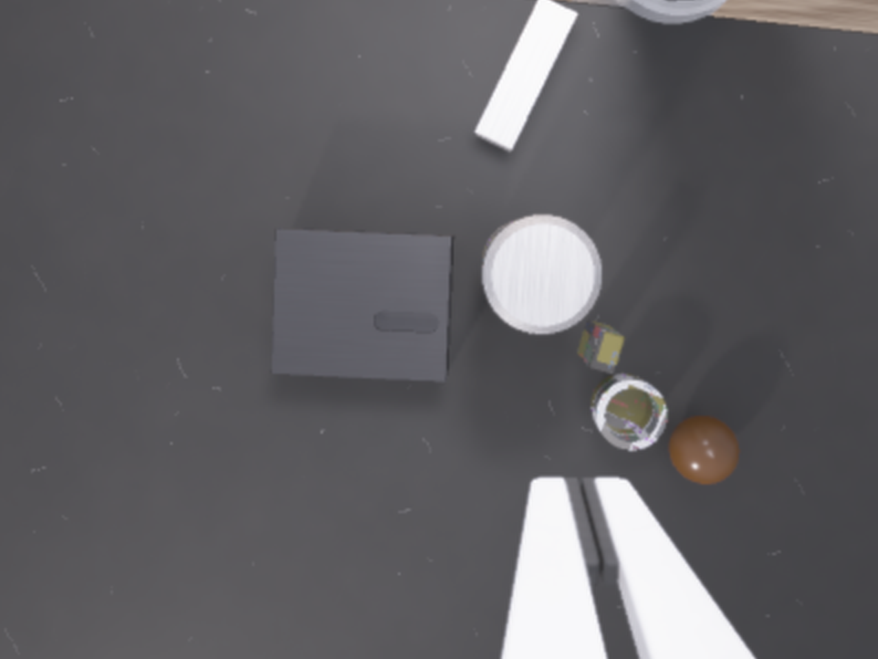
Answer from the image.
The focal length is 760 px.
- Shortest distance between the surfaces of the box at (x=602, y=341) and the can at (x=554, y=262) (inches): 1.0
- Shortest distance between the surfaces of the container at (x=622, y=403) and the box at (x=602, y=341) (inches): 0.4
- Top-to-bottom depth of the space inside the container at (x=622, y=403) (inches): 1.1
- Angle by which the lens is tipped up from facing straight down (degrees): 8
